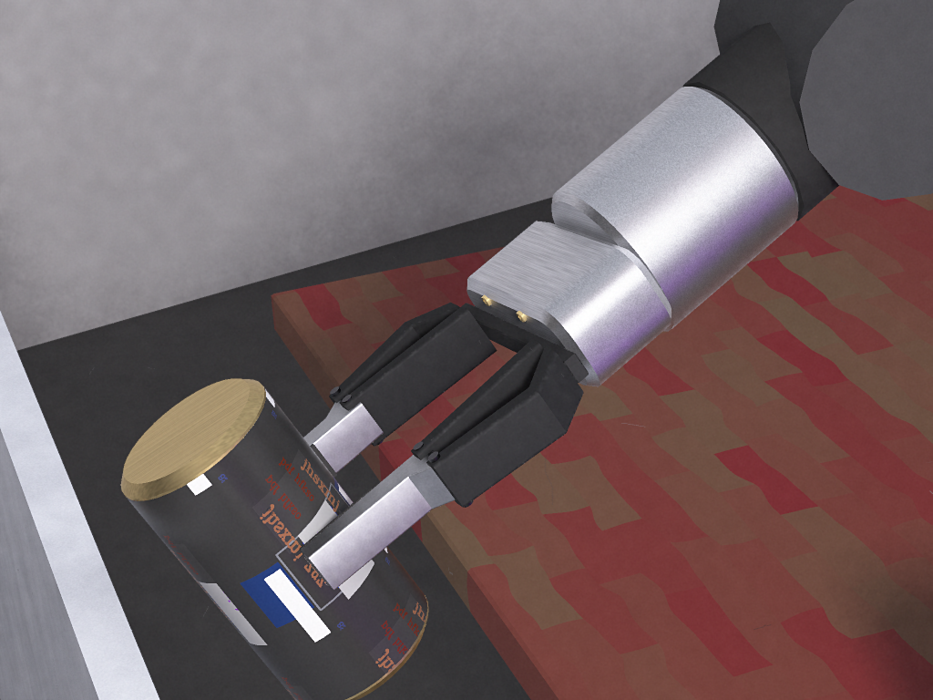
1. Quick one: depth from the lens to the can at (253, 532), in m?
0.747m
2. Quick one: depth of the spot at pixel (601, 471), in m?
1.175m
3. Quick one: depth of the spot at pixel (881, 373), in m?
1.265m
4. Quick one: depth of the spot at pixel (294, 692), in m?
0.791m
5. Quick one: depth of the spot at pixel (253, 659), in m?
2.510m
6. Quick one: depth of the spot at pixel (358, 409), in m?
0.826m
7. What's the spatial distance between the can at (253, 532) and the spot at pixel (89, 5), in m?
2.554m
